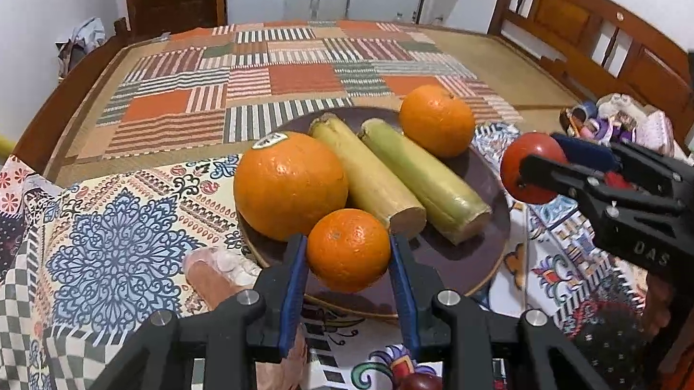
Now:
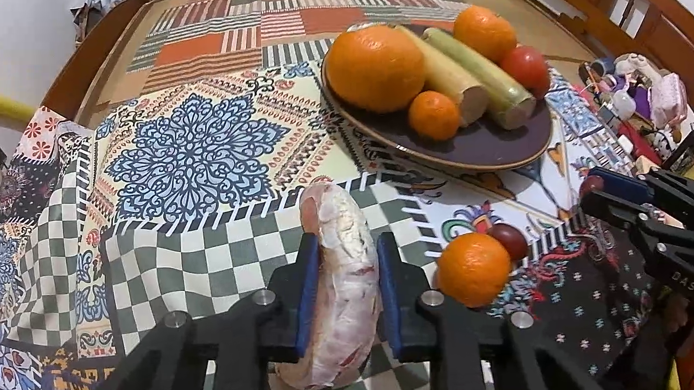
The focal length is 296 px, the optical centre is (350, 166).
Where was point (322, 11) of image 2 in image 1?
[291, 68]
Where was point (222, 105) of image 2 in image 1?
[148, 207]
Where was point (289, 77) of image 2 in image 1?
[215, 177]
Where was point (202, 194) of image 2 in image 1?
[122, 309]
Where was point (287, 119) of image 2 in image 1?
[204, 232]
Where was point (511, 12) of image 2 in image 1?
[489, 58]
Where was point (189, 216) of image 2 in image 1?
[112, 330]
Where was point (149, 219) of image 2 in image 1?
[79, 326]
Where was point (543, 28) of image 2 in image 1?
[523, 75]
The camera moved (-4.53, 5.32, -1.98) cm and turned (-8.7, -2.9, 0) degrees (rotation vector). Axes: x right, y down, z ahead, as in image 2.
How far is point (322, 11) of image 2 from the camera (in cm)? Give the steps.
In image 1: (291, 68)
Lens distortion: too large to triangulate
Estimated depth ≈ 75.9 cm
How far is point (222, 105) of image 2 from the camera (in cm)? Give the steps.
In image 1: (148, 207)
Lens distortion: too large to triangulate
Estimated depth ≈ 22.4 cm
